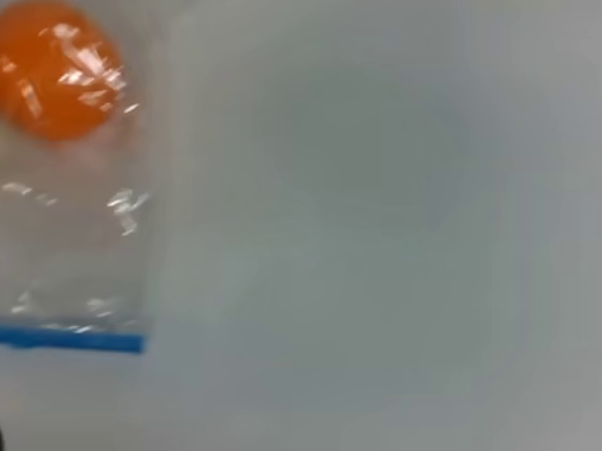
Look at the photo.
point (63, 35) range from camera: 44.4 centimetres
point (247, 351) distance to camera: 42.1 centimetres
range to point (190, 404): 41.4 centimetres
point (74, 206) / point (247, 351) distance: 13.1 centimetres
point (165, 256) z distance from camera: 45.1 centimetres
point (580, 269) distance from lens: 42.1 centimetres
